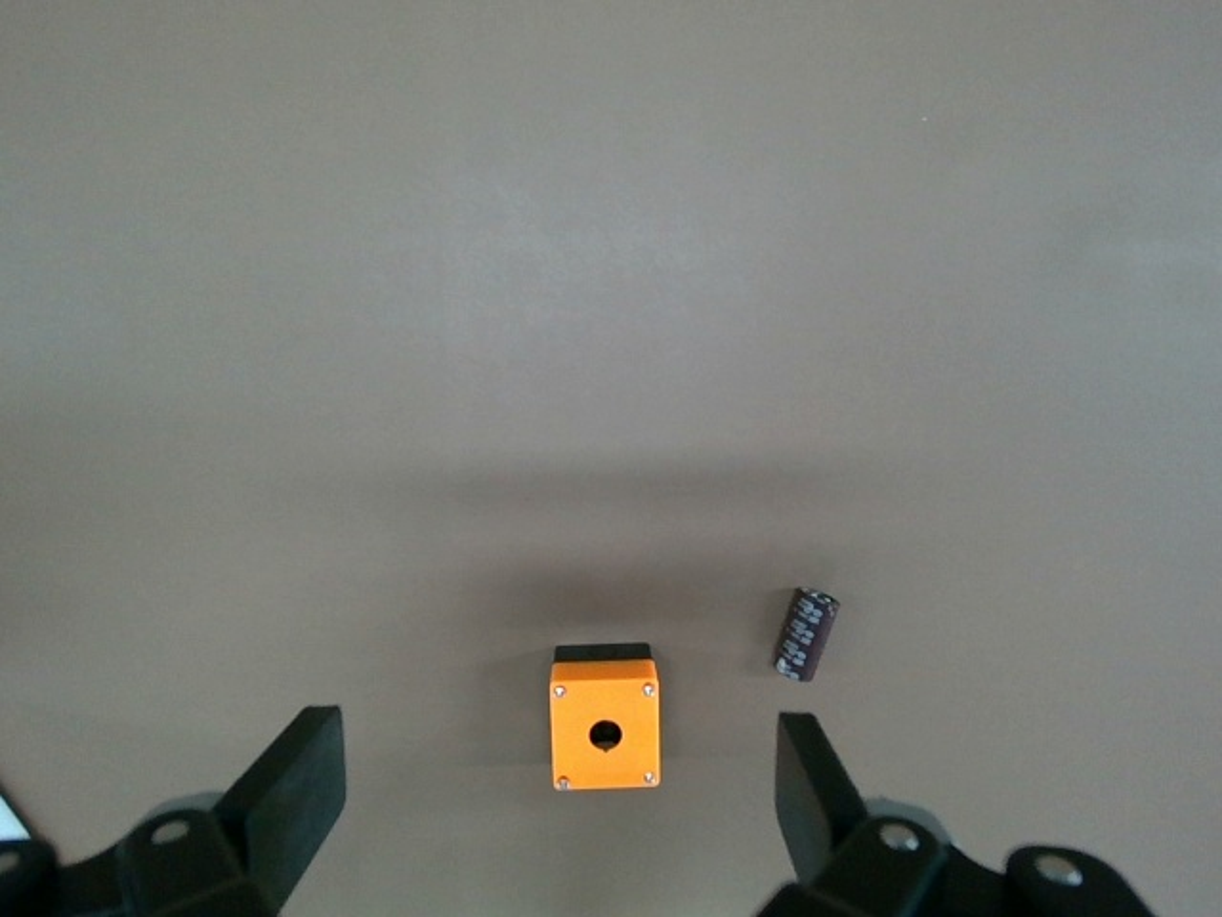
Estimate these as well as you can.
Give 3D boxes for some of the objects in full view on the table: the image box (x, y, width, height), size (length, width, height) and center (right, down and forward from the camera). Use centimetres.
1. orange box: [550, 644, 113, 147], [8.3, 7.0, 6.2], [-0.5, 17.8, 52.0] cm
2. black cylindrical capacitor: [773, 588, 67, 94], [6.4, 2.8, 2.7], [13.8, 12.5, 53.4] cm

